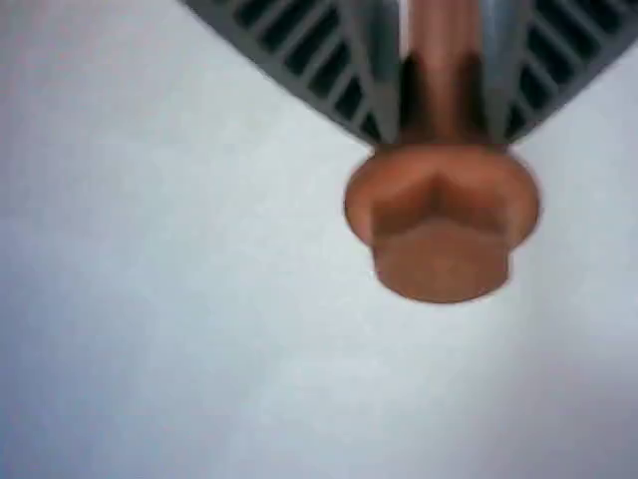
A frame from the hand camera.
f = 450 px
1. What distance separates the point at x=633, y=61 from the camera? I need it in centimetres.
14.7
